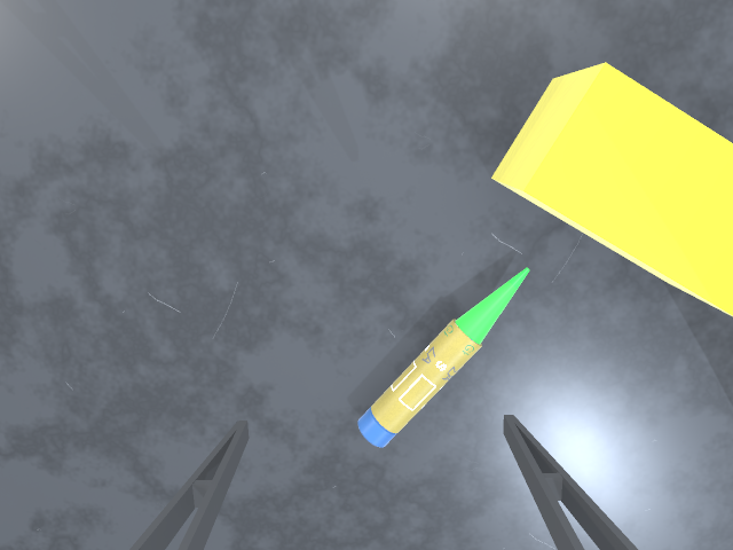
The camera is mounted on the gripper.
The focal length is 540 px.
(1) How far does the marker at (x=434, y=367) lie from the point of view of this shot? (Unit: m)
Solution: 0.241 m
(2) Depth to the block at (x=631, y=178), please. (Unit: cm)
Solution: 18.1 cm
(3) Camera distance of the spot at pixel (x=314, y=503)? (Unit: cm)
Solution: 28.0 cm
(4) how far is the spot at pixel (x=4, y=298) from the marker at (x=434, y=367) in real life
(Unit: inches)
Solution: 8.0 in
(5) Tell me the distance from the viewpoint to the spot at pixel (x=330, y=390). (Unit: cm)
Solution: 26.3 cm
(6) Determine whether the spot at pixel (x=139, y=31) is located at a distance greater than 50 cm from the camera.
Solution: no
